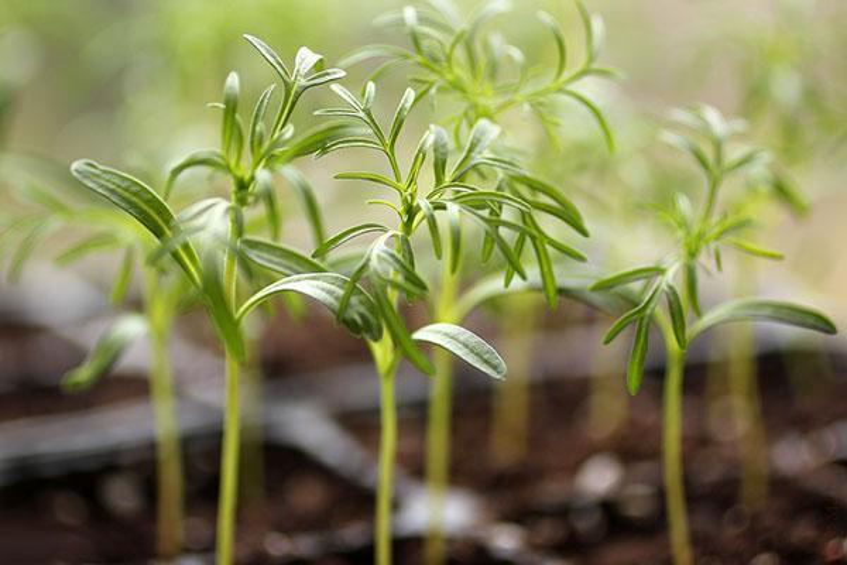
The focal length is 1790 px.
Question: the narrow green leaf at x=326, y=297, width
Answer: 4 mm

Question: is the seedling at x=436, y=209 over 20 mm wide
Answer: Yes

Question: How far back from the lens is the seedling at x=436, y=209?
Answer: 231 mm

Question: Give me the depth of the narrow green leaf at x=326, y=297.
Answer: 223 mm

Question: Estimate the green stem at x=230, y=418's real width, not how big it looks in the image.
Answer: 2 mm

